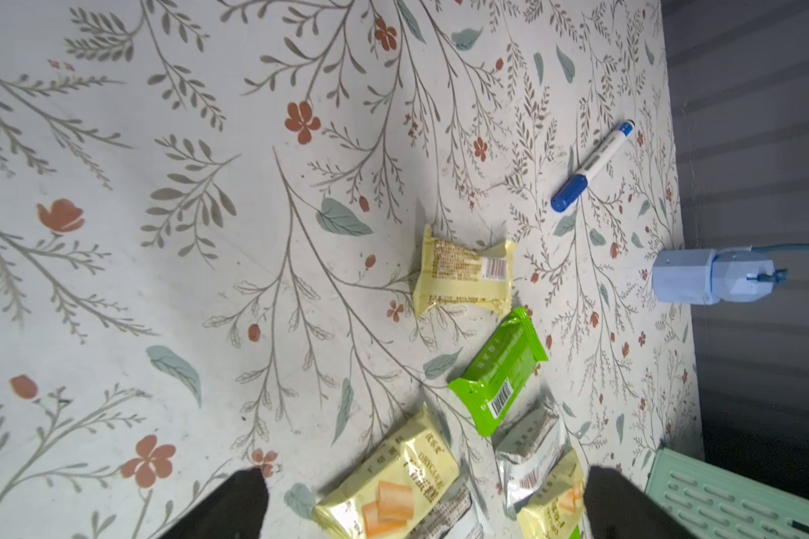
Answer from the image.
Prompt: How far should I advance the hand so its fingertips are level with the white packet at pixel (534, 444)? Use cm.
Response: roughly 11.9cm

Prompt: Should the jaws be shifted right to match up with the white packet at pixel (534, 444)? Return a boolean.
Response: true

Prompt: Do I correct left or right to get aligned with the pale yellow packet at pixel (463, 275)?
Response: right

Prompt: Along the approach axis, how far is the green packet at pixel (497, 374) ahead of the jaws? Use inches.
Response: roughly 5.1in

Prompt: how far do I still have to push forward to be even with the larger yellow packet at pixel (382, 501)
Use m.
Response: roughly 0.059m

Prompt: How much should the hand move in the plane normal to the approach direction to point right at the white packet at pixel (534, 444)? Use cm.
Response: 8.6cm right; 12.3cm down

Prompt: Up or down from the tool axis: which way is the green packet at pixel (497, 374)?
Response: down

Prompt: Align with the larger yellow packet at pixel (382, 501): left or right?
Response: left

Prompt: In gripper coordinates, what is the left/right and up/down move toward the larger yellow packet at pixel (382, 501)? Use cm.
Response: 2.1cm left; 9.6cm down

